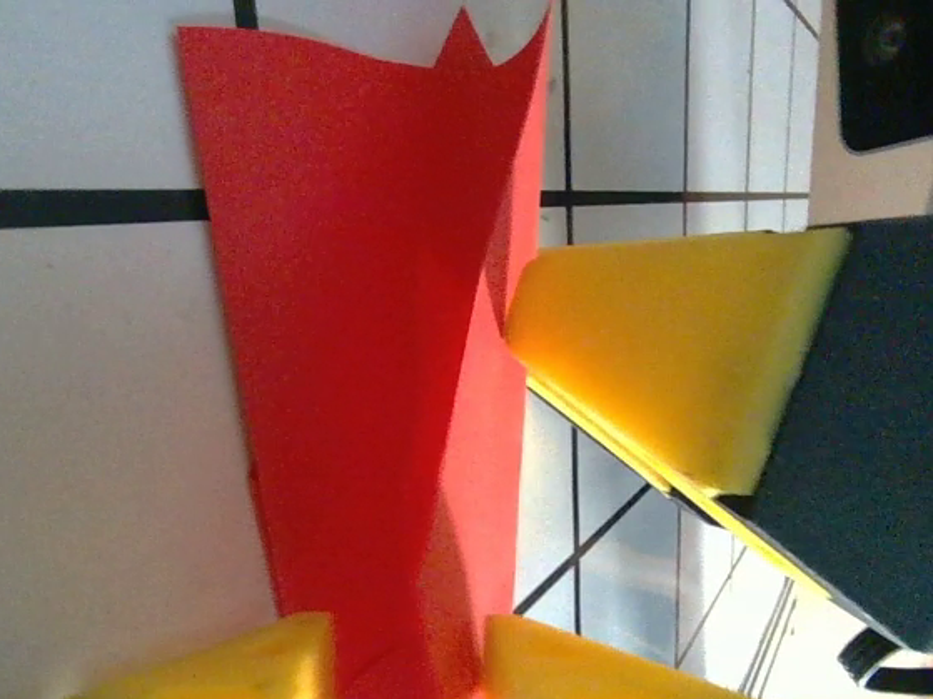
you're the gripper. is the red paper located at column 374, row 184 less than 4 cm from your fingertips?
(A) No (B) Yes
A
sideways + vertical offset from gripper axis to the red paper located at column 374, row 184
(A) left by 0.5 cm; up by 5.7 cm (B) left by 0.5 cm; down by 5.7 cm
A
